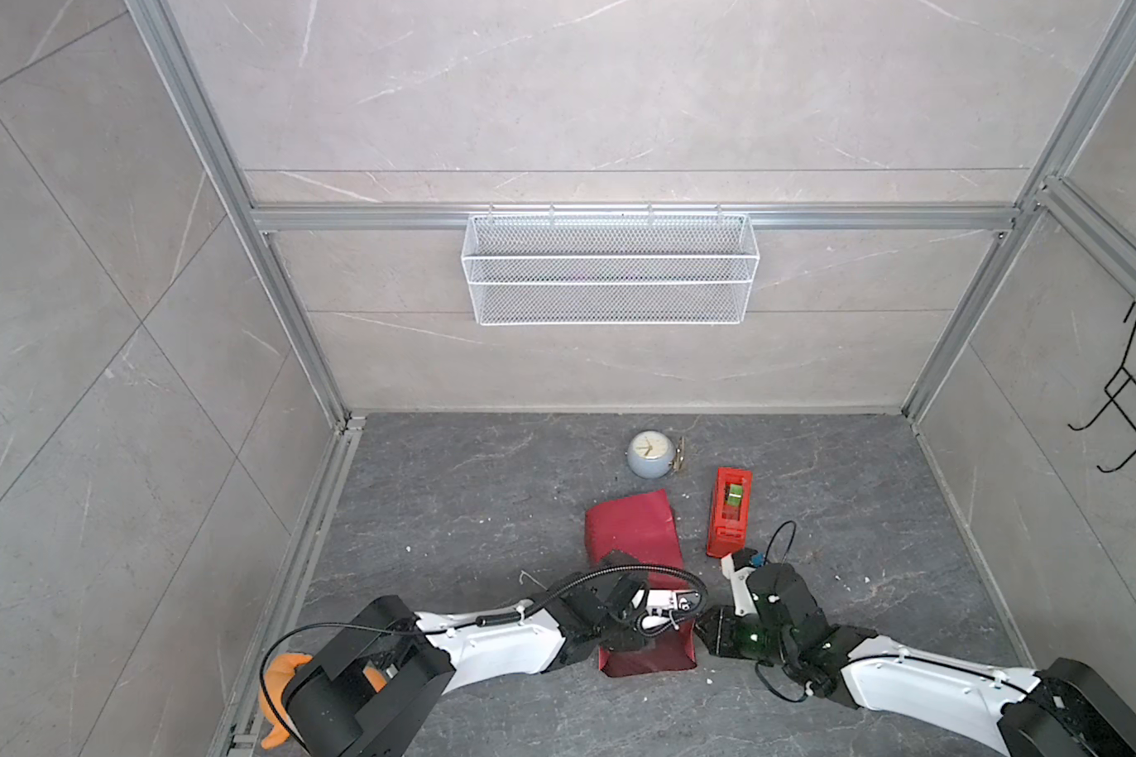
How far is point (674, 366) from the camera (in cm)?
118.3
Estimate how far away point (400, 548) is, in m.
1.027
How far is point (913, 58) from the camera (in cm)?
78.3
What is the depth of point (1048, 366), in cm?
91.7
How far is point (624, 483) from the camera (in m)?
1.113
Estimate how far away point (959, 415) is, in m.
1.146
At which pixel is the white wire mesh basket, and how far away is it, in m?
(507, 279), 0.952 m
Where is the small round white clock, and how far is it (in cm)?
(650, 453), 110.8 cm
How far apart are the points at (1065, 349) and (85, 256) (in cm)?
125.7
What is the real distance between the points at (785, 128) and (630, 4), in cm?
26.5
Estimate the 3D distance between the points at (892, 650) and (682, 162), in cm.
70.8
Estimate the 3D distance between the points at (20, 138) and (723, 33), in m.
0.768
